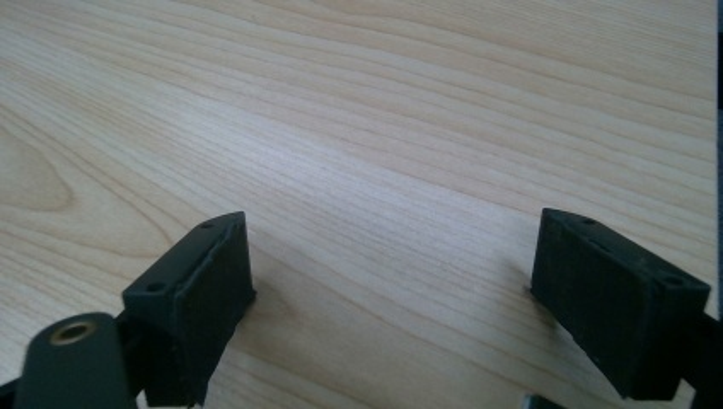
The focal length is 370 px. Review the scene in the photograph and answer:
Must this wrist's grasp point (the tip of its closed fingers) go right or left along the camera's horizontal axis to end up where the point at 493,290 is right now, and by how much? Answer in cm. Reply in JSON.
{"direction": "right", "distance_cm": 2.8}

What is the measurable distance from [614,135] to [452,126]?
57mm

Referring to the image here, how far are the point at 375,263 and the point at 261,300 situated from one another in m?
0.033

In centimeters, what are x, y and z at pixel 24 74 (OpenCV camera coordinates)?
(-13.2, -5.1, 14.4)

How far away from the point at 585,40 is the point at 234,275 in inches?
6.49

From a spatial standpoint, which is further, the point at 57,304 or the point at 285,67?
the point at 285,67

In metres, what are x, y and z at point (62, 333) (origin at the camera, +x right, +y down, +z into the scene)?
(-0.044, 0.019, 0.054)

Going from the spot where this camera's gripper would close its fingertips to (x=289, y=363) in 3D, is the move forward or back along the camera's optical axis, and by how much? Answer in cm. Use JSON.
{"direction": "back", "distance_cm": 1.9}

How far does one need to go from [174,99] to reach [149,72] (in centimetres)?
2.0

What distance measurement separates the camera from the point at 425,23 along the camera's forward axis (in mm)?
159

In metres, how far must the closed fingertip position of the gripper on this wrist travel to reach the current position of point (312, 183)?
0.029

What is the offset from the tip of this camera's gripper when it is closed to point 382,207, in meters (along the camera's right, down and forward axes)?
(-0.002, -0.006, 0.003)

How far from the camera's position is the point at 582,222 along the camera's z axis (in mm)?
78

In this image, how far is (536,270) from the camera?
97 mm

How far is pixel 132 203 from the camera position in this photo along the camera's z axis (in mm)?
116

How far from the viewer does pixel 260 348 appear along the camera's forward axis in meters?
0.095

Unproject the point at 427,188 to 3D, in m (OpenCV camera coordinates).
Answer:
(0.021, -0.005, 0.119)

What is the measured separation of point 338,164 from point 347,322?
51mm

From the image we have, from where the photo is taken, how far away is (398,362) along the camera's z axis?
0.307ft

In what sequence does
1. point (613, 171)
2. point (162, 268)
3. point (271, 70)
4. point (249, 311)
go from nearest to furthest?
point (162, 268), point (249, 311), point (613, 171), point (271, 70)

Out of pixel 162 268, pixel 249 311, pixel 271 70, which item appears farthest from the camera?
pixel 271 70

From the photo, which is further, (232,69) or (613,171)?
(232,69)

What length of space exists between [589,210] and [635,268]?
6.0cm

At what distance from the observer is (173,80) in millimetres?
142

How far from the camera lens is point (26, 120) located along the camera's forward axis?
0.133m

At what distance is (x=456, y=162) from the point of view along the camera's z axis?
0.405 feet
